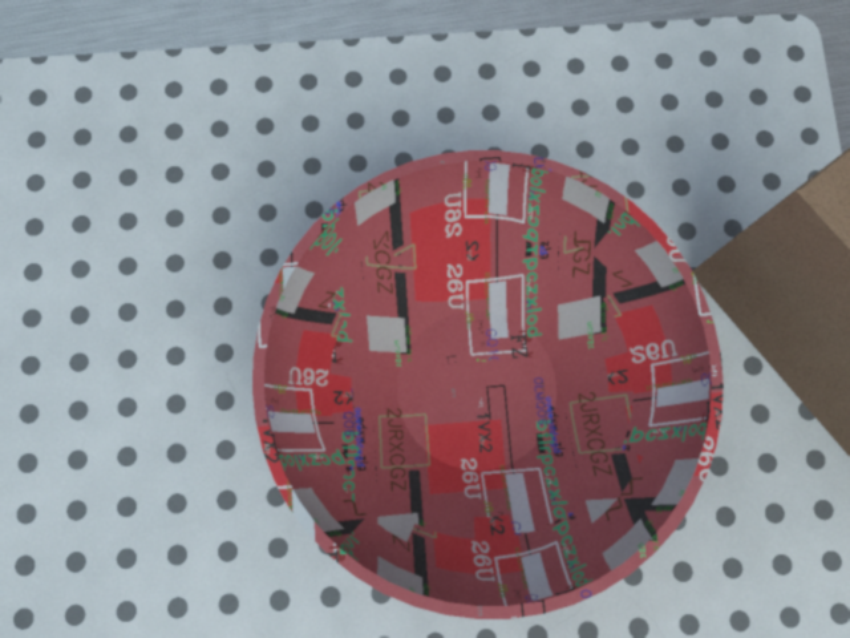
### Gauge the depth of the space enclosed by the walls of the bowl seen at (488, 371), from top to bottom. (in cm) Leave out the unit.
5.6

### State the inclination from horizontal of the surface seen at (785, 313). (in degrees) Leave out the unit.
90

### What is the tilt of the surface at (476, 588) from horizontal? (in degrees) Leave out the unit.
61

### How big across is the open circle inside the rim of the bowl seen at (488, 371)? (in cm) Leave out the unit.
15.9

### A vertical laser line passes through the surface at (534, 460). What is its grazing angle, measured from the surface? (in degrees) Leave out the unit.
50

